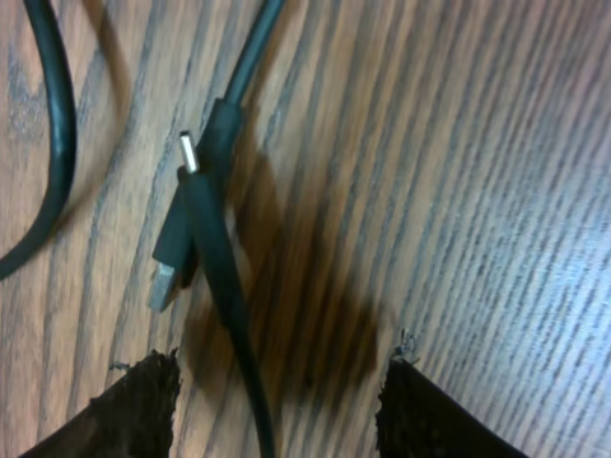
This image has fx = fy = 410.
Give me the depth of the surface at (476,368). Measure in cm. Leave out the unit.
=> 10.4
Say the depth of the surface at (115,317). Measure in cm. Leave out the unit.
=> 10.9
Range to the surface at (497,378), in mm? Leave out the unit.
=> 105
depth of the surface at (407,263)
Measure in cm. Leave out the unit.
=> 9.9
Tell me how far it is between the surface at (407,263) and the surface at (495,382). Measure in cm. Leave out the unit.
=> 3.8
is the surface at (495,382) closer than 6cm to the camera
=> no
